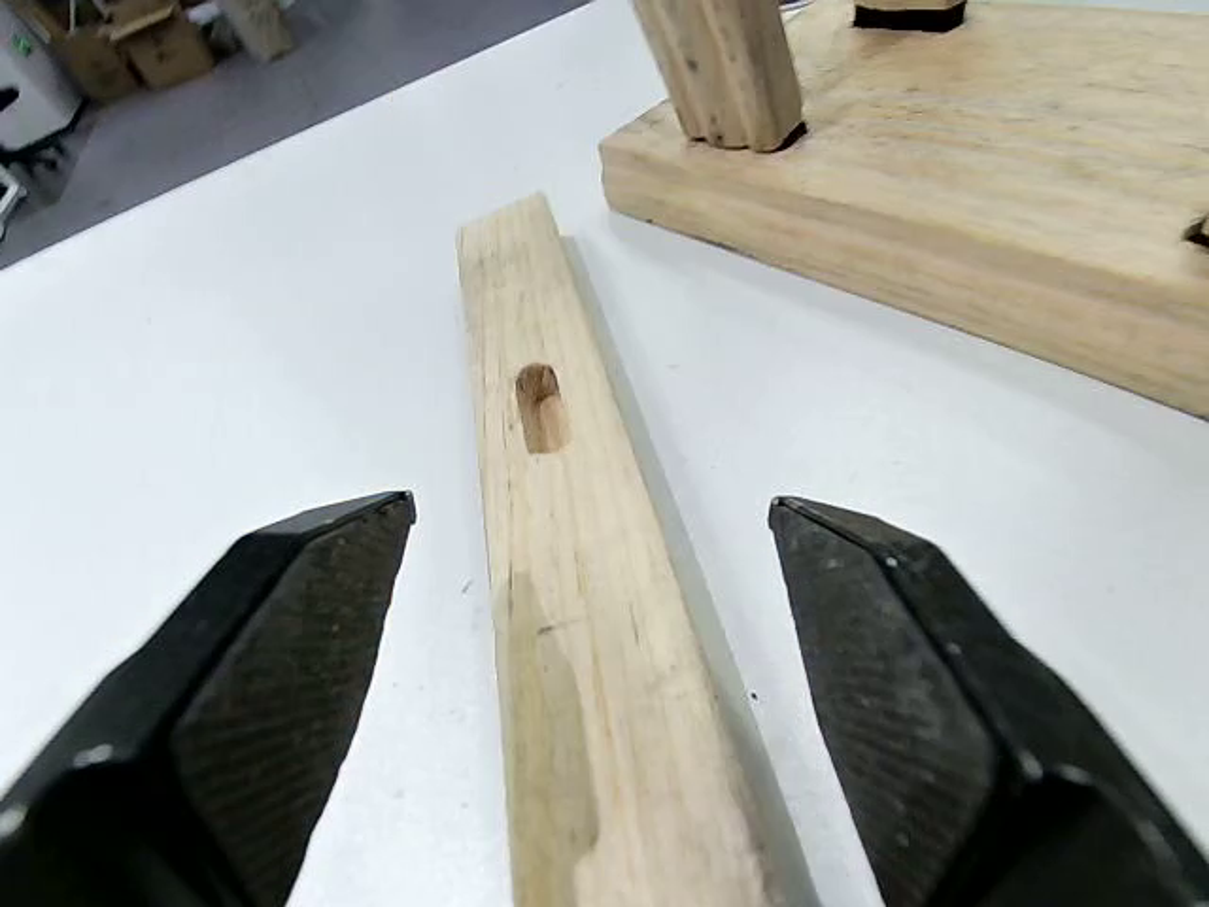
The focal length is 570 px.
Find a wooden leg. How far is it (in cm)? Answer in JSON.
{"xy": [720, 51], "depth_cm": 15.8}
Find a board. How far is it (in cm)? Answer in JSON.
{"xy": [996, 178], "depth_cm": 14.0}
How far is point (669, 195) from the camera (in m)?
0.197
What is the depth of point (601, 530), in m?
0.117
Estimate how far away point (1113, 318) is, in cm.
11.9
